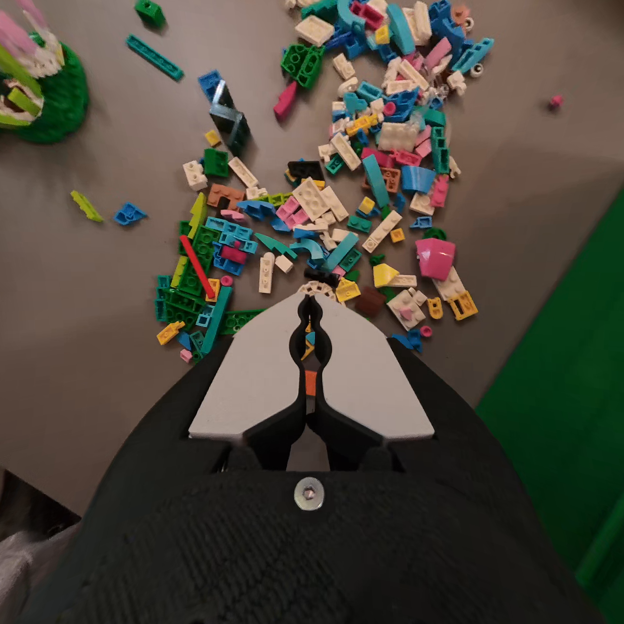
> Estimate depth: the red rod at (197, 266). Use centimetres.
approximately 18.0 cm
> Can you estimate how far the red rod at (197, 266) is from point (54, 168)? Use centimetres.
approximately 13.8 cm
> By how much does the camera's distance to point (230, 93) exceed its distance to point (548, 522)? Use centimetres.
approximately 8.9 cm
